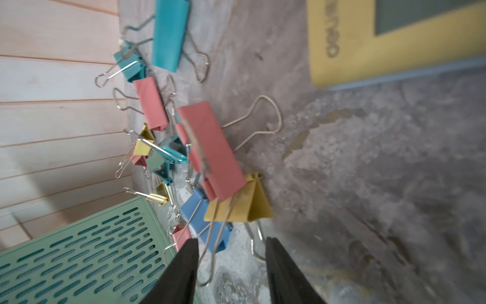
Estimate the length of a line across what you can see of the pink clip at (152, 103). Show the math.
Actual size: about 2.1 cm
Edge pixels: (142, 107), (161, 101)
Size in the image = sqrt((161 - 142)^2 + (107 - 101)^2) = 20 px
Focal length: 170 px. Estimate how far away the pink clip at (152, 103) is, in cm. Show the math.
Distance from the camera = focal length * actual size / size in the image = 170 * 2.1 / 20 = 17.9 cm
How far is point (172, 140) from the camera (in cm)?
15.3
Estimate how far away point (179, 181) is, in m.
0.205
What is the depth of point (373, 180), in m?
0.064
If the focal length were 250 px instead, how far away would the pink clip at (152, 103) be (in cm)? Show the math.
Distance from the camera = focal length * actual size / size in the image = 250 * 2.1 / 20 = 26.2 cm
